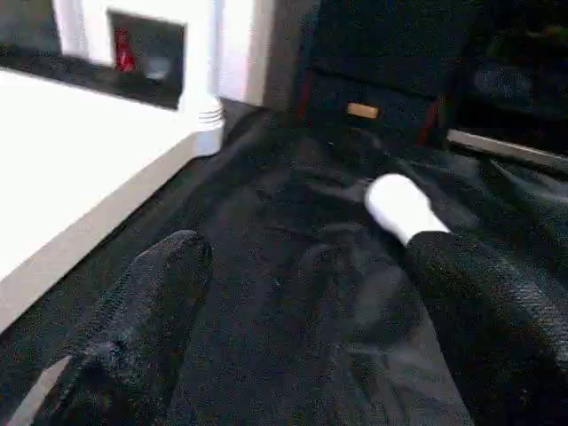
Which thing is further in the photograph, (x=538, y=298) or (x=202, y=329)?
(x=202, y=329)

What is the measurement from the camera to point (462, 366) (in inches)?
3.06

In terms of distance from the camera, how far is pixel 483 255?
0.079 meters

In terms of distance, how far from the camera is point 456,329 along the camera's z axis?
0.079 m

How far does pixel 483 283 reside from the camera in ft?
0.237

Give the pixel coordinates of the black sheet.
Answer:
[293, 294]

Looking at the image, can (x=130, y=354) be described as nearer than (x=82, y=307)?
Yes

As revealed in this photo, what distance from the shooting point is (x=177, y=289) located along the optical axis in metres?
0.079

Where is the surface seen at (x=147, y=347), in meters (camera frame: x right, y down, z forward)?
(-0.025, 0.024, 0.065)

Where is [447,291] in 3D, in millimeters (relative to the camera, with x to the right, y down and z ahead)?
(38, 18, 82)

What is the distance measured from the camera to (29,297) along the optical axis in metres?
0.222

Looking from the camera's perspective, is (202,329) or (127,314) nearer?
(127,314)

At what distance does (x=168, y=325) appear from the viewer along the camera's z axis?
7.4cm

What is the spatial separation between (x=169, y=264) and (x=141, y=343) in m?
0.019

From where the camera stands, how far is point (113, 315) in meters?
0.064

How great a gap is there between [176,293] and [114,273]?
0.207 metres

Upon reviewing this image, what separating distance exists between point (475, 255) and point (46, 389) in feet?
0.279
